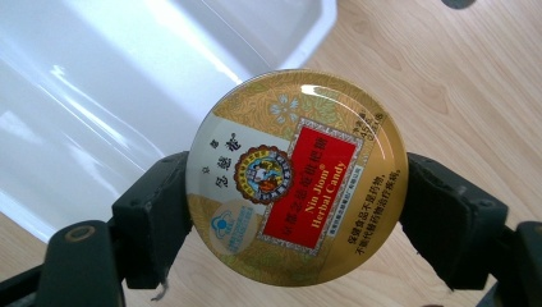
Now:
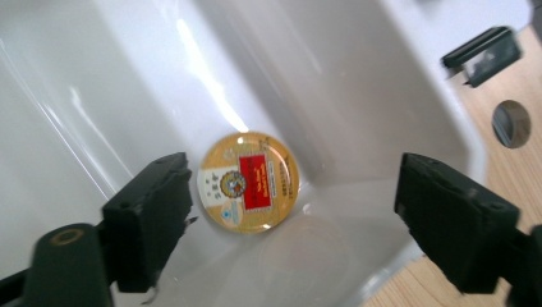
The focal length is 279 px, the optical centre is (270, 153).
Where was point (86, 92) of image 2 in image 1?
[56, 56]
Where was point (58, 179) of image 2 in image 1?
[58, 129]
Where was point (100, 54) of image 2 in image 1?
[56, 21]
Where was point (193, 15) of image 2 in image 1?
out of view
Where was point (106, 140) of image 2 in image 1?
[84, 90]
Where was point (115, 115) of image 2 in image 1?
[84, 69]
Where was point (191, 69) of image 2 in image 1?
[133, 15]
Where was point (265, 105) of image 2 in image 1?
[204, 30]
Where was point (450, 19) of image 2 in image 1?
out of view
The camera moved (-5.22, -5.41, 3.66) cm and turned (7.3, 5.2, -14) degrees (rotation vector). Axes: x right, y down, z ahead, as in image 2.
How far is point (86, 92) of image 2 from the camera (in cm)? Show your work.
Same point in image 1: (56, 56)
Lens distortion: small
Corrected for the turn = (56, 56) rotated by (-7.3, -5.2, 14) degrees = (52, 36)
Disparity in y = 36 - 92 = -56 px
Pixels from centre = 36 - 153 = -117 px
Depth = (focal length × move down - pixels from centre × move ahead) / disparity = (279 × (-5.41) - (-117) × 3.66) / (-56) = (-1509.39 - (-428.22)) / (-56) = -1081.17 / (-56) = 19.3 cm
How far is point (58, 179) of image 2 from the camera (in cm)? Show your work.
Same point in image 1: (58, 129)
Lens distortion: small
Corrected for the turn = (58, 129) rotated by (-7.3, -5.2, 14) degrees = (28, 107)
Disparity in y = 107 - 179 = -72 px
Pixels from centre = 107 - 153 = -46 px
Depth = (focal length × move down - pixels from centre × move ahead) / disparity = (279 × (-5.41) - (-46) × 3.66) / (-72) = (-1509.39 - (-168.36)) / (-72) = -1341.03 / (-72) = 18.6 cm
